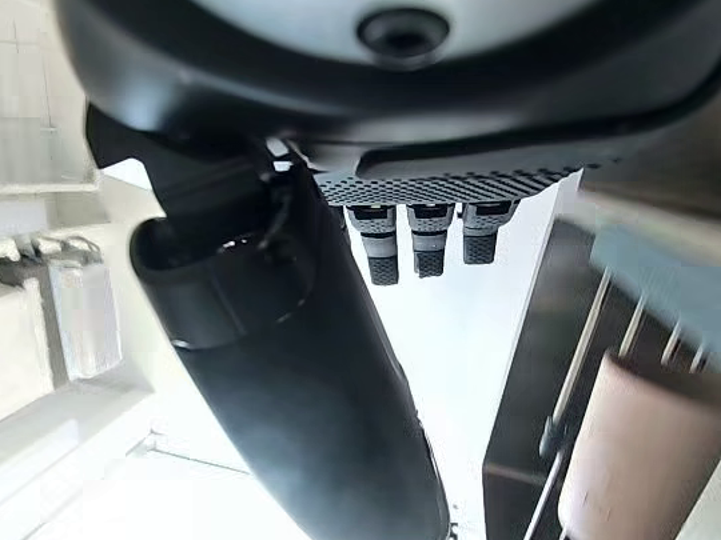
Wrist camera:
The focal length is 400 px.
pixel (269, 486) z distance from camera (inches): 3
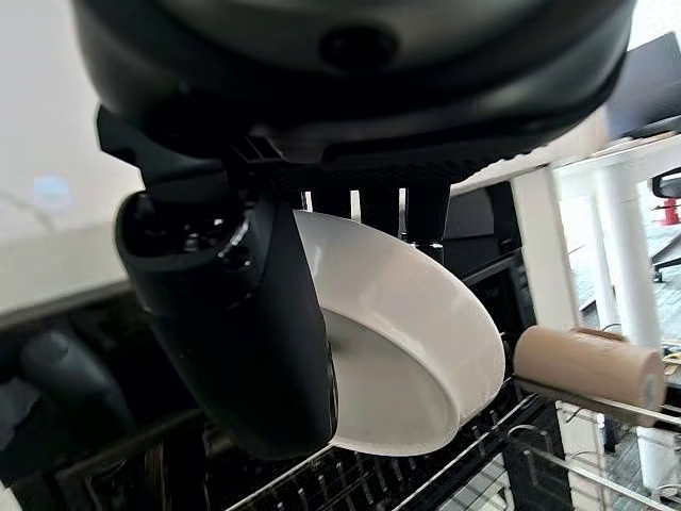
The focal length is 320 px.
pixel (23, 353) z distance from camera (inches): 8
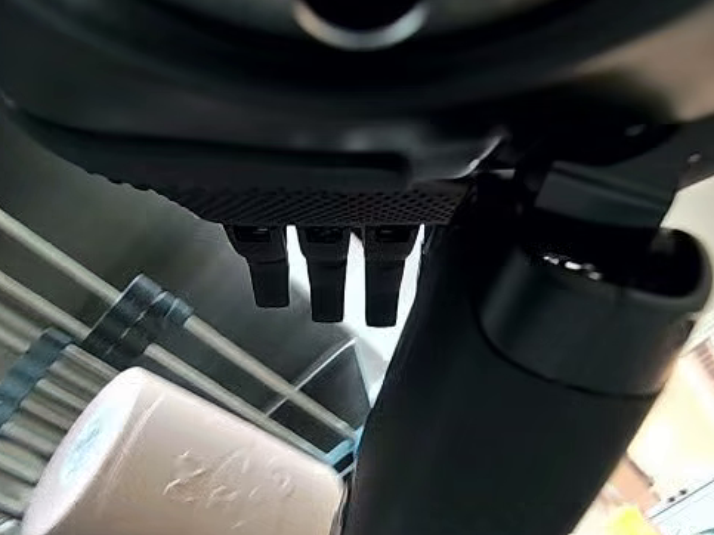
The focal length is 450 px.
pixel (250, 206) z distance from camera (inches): 4
